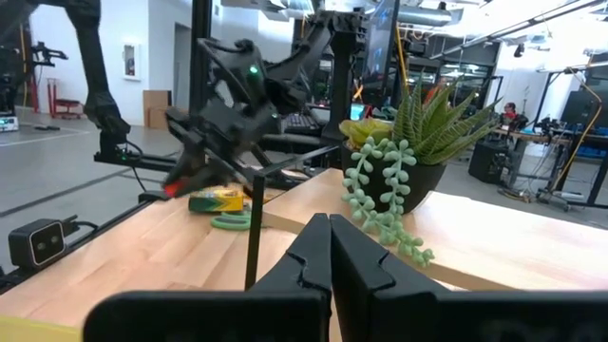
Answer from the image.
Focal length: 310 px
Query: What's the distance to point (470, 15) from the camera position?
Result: 200.3 in
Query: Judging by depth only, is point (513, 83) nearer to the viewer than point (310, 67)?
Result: Nope
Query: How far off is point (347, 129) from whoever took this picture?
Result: 12.5 in
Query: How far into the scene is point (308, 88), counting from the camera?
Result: 21.8 in
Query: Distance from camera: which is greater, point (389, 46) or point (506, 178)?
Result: Point (506, 178)
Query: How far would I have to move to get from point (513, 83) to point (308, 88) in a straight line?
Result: 228.7 in
